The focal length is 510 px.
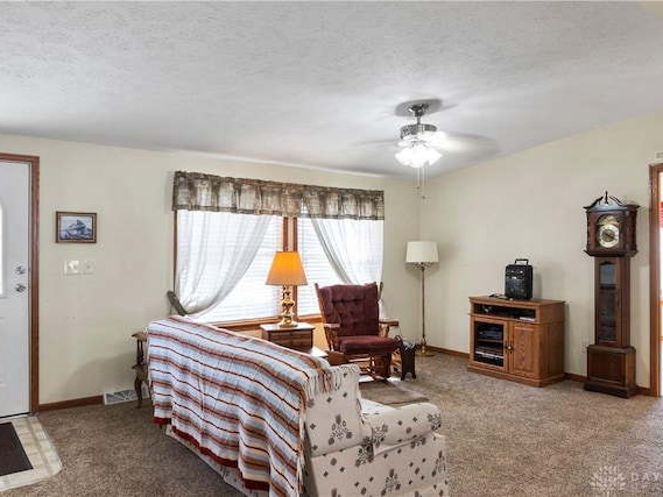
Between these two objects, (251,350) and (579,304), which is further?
(579,304)

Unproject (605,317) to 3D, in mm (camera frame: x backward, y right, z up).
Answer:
(-4677, 2548, -640)

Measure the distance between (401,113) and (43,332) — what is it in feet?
11.2

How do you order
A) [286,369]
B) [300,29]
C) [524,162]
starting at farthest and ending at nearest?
[524,162] → [300,29] → [286,369]

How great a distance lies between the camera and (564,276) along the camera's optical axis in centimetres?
520

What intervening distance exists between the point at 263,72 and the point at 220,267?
2.38 m

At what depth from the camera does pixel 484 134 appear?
4.90m

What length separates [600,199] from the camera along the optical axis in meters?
4.64

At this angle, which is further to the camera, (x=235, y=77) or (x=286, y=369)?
(x=235, y=77)

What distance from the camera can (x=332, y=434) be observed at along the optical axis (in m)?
2.16

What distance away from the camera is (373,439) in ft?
7.46

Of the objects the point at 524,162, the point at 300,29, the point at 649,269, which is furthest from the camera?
the point at 524,162

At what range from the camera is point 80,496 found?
9.17 ft

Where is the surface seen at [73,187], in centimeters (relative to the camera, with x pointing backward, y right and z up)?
(-437, -216, 51)

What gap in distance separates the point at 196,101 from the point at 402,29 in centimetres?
161

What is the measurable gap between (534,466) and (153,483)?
2249mm

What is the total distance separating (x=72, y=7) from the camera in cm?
233

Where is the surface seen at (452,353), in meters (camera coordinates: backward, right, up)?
(-6.28, 1.50, -1.30)

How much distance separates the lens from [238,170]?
5243 mm

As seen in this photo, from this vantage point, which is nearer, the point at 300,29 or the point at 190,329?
the point at 300,29

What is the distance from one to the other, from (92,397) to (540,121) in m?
4.65

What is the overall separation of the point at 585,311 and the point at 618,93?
6.99ft

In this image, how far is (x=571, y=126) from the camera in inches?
190
